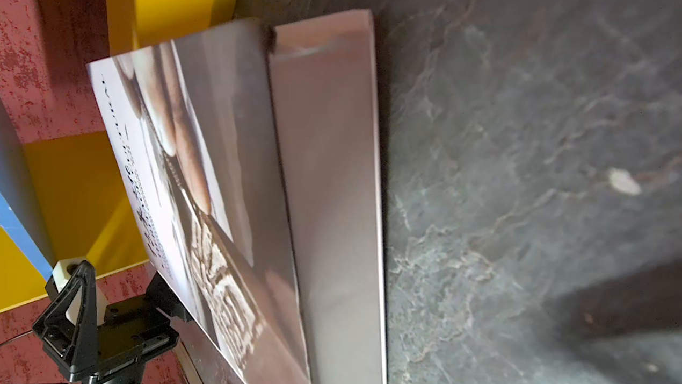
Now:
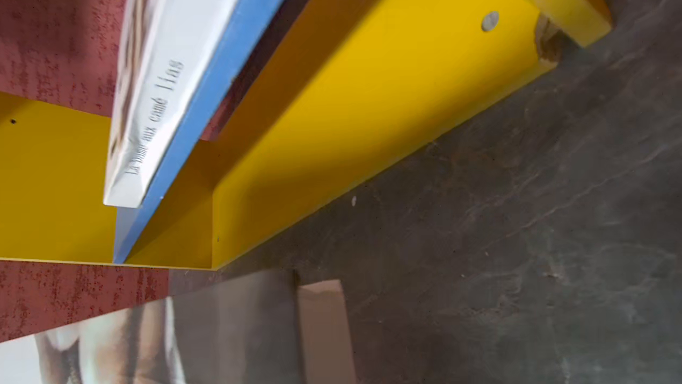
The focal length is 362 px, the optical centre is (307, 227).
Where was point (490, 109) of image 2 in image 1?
out of view
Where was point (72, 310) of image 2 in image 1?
hidden
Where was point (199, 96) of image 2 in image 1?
out of view
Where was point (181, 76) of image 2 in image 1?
out of view
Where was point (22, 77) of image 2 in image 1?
out of view
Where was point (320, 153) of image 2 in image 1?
hidden
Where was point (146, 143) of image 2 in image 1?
out of view
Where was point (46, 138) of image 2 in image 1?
out of view
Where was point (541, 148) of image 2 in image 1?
out of view
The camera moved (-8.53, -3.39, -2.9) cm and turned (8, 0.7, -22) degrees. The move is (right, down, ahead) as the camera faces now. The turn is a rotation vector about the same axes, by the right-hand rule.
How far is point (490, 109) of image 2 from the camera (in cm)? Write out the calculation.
In image 1: out of view, so can't triangulate
Depth by eye ≈ 20.3 cm
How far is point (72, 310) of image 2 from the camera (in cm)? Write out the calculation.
In image 1: hidden, so can't triangulate
Depth by eye ≈ 76.5 cm
